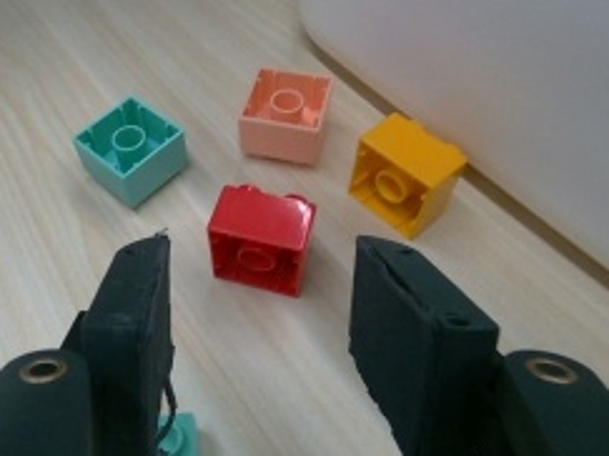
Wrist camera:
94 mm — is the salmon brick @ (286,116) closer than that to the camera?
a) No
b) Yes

a

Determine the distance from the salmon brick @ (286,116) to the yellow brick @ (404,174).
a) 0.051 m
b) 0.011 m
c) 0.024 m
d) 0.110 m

a

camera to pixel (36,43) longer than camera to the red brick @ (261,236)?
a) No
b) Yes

b

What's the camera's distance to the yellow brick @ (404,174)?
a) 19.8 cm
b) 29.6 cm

a

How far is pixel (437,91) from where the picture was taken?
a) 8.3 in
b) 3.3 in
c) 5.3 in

a

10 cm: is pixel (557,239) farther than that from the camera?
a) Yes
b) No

a

